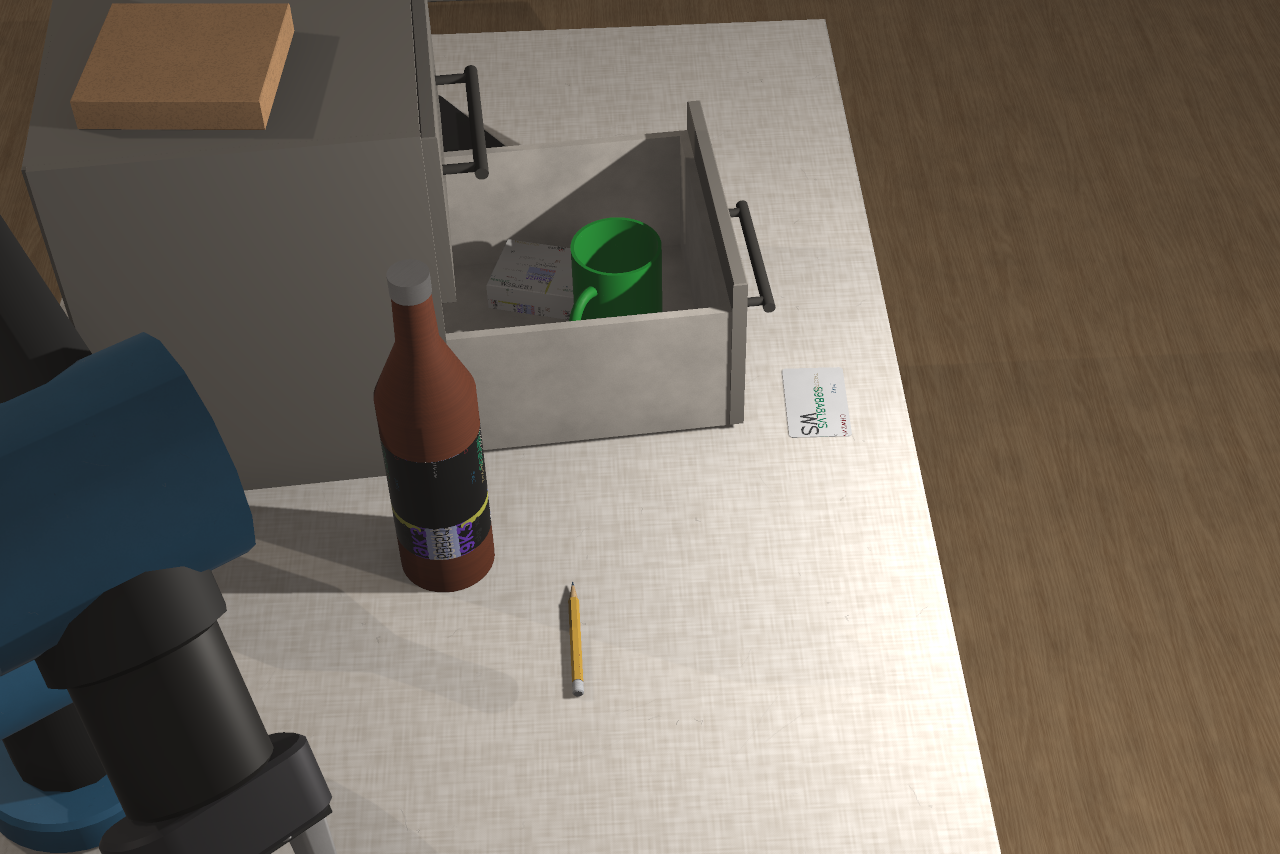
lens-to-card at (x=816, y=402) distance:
5 feet.
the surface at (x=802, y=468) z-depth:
5 feet.
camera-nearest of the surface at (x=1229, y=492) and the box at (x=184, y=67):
The box at (x=184, y=67).
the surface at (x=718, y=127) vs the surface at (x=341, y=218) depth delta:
2 feet.
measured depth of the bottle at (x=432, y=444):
4 feet.
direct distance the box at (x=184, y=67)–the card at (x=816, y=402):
2 feet.
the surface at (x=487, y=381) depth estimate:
5 feet.
